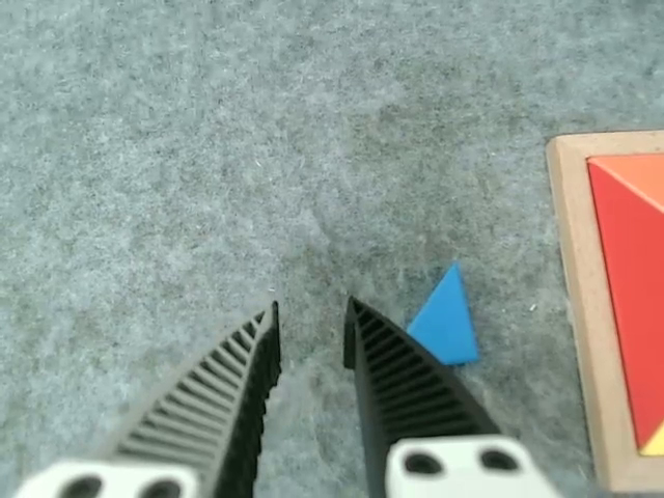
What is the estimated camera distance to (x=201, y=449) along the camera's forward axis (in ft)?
0.262

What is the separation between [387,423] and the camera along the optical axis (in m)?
0.084

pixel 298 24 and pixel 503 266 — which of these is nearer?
pixel 503 266

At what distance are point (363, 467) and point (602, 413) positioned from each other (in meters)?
0.080

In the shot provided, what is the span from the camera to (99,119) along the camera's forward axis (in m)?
0.212

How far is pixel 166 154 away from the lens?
204 millimetres

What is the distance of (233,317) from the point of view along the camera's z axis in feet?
0.589

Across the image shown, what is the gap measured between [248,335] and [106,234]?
11.1 cm

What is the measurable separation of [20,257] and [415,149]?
169 millimetres

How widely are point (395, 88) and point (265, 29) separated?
69 millimetres

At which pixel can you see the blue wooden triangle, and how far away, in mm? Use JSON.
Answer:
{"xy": [446, 321], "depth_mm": 163}

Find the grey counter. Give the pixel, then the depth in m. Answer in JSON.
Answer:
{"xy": [209, 125], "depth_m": 0.206}

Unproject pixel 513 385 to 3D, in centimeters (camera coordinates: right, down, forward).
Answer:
(6.4, 4.7, 16.4)

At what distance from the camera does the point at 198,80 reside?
214 millimetres

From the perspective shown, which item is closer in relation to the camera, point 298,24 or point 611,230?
point 611,230

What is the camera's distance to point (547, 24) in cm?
20.6

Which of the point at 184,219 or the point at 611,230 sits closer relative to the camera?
the point at 611,230

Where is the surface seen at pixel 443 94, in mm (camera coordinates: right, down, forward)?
(49, -66, 201)

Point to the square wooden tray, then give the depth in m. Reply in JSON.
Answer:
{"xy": [570, 260], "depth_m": 0.172}

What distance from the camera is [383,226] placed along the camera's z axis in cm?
18.5
